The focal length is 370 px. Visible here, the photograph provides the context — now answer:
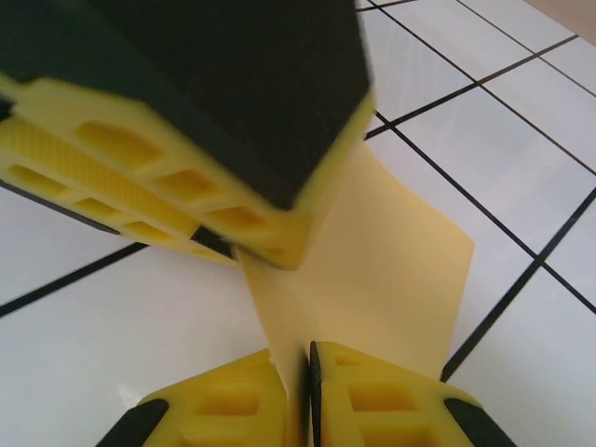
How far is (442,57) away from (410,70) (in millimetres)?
44

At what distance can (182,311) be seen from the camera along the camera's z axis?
0.392 feet

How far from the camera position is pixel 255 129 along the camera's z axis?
44mm

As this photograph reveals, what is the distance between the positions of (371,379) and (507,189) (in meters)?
0.165

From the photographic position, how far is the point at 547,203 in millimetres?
196

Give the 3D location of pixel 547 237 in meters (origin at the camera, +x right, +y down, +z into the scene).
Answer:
(0.124, 0.005, 0.181)

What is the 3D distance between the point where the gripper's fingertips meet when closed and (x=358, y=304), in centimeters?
4.7

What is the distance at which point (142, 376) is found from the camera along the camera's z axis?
0.349ft

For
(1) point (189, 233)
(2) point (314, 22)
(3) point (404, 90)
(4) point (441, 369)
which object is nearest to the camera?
(2) point (314, 22)

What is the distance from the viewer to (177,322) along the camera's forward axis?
117mm

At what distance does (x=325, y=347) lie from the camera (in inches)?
3.33

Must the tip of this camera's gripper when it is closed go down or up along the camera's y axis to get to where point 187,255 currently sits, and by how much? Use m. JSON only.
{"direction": "up", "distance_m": 0.024}

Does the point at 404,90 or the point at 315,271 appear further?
the point at 404,90

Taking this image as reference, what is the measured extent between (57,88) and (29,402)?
9.9 cm

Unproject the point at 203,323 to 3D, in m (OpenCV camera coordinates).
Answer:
(-0.030, 0.031, 0.119)

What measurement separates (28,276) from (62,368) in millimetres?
33

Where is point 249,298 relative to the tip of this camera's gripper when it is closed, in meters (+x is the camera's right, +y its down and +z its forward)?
(-0.019, -0.010, 0.034)

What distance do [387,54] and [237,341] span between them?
0.700 ft

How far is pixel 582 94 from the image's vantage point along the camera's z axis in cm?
28.1

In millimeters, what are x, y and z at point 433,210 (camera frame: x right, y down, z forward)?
(64, -8, 172)

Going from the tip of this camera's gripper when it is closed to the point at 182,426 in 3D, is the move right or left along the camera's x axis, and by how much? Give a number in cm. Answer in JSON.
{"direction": "left", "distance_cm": 2.0}

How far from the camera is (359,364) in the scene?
0.253 feet

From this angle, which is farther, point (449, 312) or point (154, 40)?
point (449, 312)

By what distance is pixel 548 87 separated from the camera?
0.275 meters

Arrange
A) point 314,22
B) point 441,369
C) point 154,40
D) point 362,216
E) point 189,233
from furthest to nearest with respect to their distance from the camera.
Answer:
point 362,216 > point 441,369 > point 189,233 > point 314,22 > point 154,40

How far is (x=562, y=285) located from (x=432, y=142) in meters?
0.094

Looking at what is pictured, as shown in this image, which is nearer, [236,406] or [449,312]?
[236,406]
